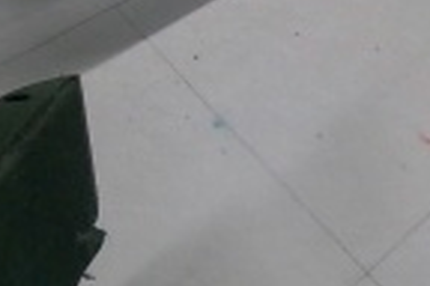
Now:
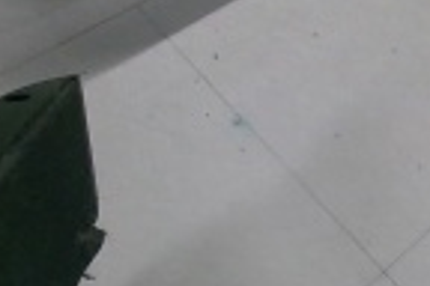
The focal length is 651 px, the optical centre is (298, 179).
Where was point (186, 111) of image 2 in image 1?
[166, 113]
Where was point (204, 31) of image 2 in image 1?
[184, 31]
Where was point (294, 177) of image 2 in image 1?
[275, 178]
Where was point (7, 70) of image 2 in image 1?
out of view
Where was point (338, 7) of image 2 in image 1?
[320, 5]
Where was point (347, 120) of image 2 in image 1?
[330, 120]
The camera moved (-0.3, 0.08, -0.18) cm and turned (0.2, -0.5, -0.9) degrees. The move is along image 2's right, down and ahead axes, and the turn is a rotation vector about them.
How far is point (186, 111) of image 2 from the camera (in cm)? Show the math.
Match in image 1: (166, 113)
Lens distortion: small
With the camera's turn undone = (166, 113) rotated by (-0.2, 0.5, 0.9) degrees = (173, 113)
Parallax in x = 173 - 186 = -13 px
Pixels from centre = 173 - 298 = -125 px
Depth = (focal length * move right - pixels from centre * move ahead) / parallax = (651 * (-0.3) - (-125) * (-0.18)) / (-13) = (-195.3 - 22.5) / (-13) = -217.8 / (-13) = 16.8 cm
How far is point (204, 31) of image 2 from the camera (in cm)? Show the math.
Match in image 1: (184, 31)
Lens distortion: small
With the camera's turn undone = (184, 31) rotated by (-0.2, 0.5, 0.9) degrees = (192, 32)
Parallax in x = 192 - 204 = -12 px
Pixels from centre = 192 - 298 = -106 px
Depth = (focal length * move right - pixels from centre * move ahead) / parallax = (651 * (-0.3) - (-106) * (-0.18)) / (-12) = (-195.3 - 19.08) / (-12) = -214.38 / (-12) = 17.9 cm
